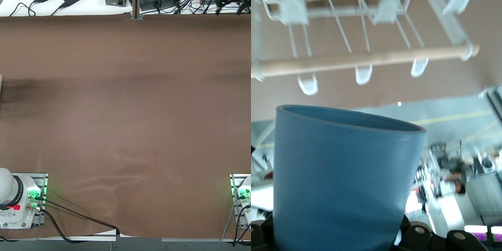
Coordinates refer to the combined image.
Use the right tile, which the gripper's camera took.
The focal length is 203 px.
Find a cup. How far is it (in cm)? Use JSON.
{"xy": [342, 178], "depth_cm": 7.7}
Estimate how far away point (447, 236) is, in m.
0.106
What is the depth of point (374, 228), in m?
0.088
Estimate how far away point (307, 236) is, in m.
0.087
